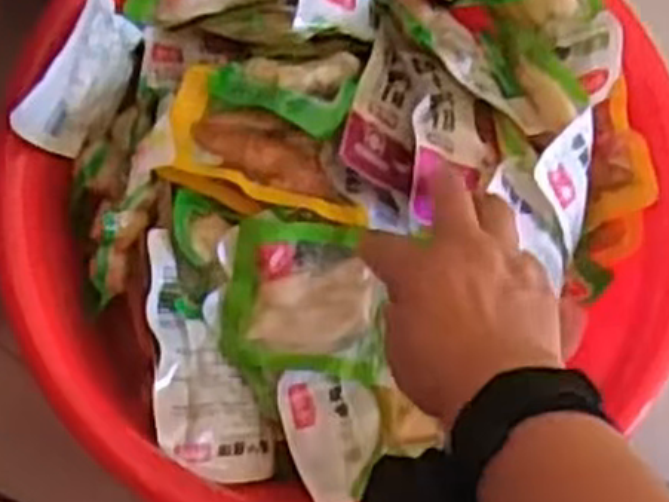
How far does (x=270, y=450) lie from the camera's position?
24.07 inches

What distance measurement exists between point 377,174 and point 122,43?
15.2 centimetres

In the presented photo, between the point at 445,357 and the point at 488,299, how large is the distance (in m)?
0.04

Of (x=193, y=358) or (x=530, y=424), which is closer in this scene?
(x=530, y=424)

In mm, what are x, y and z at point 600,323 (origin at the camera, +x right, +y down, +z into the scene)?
(151, 42, 643)

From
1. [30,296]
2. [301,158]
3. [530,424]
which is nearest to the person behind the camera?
[530,424]

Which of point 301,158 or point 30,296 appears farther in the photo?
point 301,158

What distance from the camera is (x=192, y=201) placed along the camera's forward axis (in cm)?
60.8

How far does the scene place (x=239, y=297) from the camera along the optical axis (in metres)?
0.60

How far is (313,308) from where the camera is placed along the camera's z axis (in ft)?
1.96

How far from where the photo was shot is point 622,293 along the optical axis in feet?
2.08

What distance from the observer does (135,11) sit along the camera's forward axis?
610 mm

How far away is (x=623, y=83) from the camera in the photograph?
24.83 inches

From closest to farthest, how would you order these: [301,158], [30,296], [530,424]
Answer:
[530,424]
[30,296]
[301,158]

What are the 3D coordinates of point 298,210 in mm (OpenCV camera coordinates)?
(-19, -21, 608)

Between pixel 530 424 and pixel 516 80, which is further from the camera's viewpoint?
pixel 516 80

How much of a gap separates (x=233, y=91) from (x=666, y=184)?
0.24 m

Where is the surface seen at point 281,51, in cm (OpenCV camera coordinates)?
(-3.1, -11.1, 64.8)

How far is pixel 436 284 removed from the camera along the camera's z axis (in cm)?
49.0

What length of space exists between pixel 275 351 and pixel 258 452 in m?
0.06

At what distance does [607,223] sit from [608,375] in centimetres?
8.8

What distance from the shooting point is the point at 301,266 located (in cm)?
61.4

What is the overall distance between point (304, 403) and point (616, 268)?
0.633 ft
